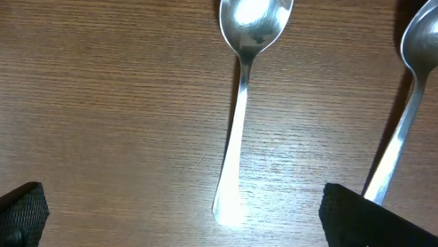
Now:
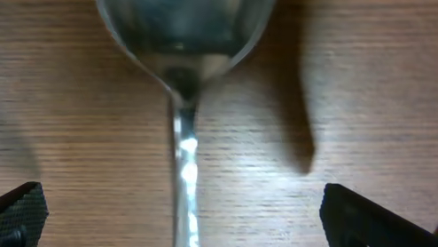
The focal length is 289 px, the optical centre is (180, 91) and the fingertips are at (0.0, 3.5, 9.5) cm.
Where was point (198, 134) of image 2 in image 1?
[249, 85]
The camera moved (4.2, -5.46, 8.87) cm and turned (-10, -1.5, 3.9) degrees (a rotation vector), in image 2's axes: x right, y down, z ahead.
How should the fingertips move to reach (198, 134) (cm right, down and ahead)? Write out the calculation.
Match in image 1: (249, 85)
Lens distortion: small
With the camera's turn undone = (249, 85) rotated by (10, 1.5, -3.9) degrees = (256, 29)
Parallax in y = 29 - 134 = -105 px
Pixels from centre = 29 - 91 = -62 px
Depth = (focal length * move down - pixels from centre * move ahead) / parallax = (289 * (-5.46) - (-62) * 8.87) / (-105) = (-1577.94 - (-549.94)) / (-105) = -1028 / (-105) = 9.8 cm
Right of the camera = (x - centre x) * depth / focal length = (198 - 180) * 9.8 / 289 = 0.6 cm
Down from the camera = (y - centre y) * depth / focal length = (134 - 91) * 9.8 / 289 = 1.5 cm
Offset = (right, down, depth) - fingertips = (0.6, 1.5, 9.8) - (0.0, 3.5, 9.5) = (0.6, -2.0, 0.3) cm
Would the fingertips close on that exact spot? maybe
